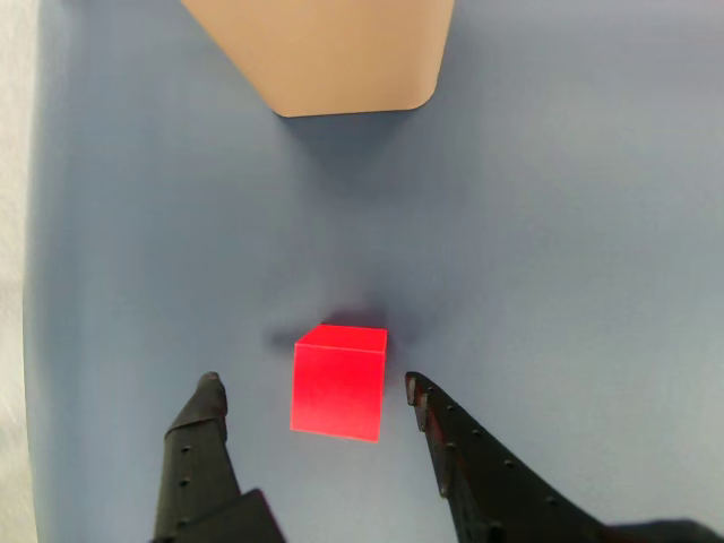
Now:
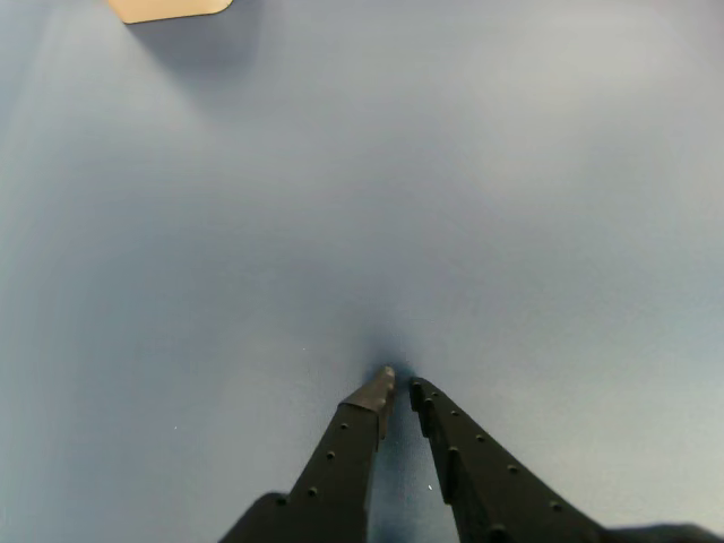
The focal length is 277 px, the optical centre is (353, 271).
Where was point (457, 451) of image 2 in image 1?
on the gripper
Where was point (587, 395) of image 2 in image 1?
out of view
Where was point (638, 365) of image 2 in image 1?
out of view
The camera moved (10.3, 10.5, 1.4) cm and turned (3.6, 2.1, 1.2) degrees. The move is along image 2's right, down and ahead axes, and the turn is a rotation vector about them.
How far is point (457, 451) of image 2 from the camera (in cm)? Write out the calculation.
Match in image 1: it moves with the camera, so can't triangulate
Depth by eye ≈ 7.6 cm
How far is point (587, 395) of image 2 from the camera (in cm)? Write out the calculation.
Match in image 1: out of view, so can't triangulate
Depth by eye ≈ 12.3 cm
